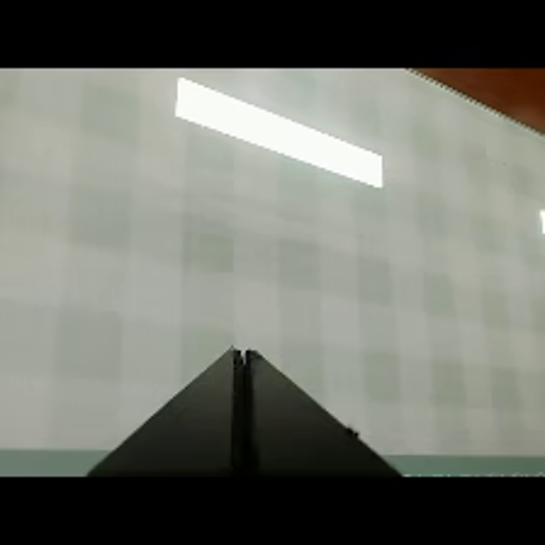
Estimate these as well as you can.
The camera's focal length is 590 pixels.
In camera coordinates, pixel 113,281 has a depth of 36.1 cm.
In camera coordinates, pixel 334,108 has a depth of 51.1 cm.
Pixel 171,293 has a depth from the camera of 38.1 cm.
